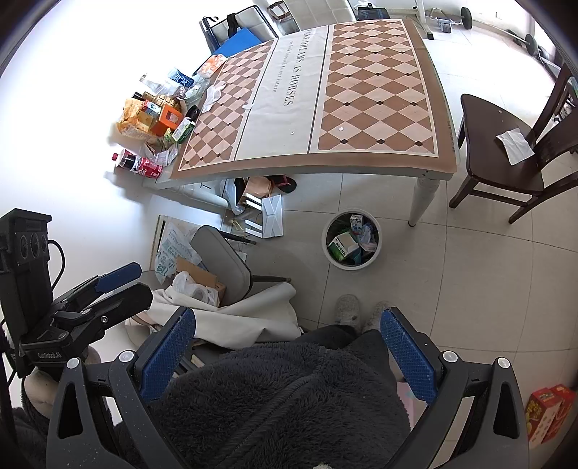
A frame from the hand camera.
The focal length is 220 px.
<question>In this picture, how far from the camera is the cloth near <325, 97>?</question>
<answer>50.0 centimeters.</answer>
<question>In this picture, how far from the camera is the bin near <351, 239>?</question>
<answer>94.1 centimeters.</answer>
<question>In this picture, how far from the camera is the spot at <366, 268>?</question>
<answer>113.7 centimeters.</answer>
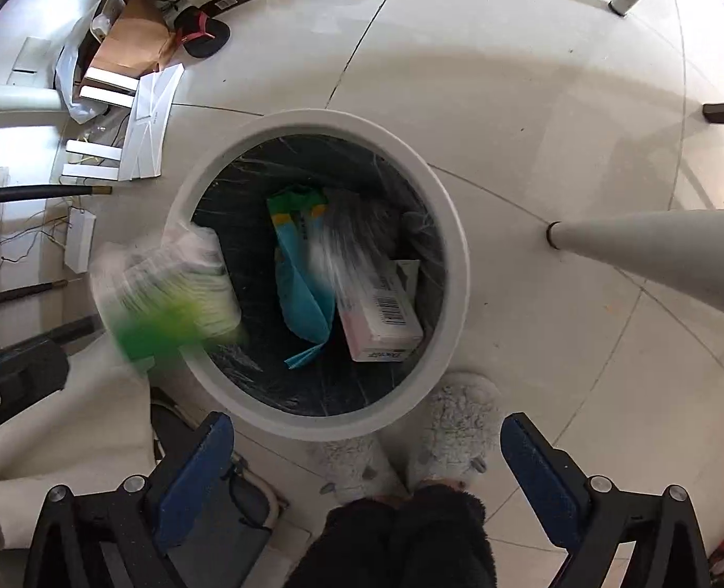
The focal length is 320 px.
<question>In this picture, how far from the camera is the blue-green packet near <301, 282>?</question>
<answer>29.1 centimeters.</answer>
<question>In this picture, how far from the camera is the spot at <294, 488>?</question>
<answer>61.2 centimeters.</answer>
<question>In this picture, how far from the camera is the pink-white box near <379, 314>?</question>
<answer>25.5 centimeters.</answer>
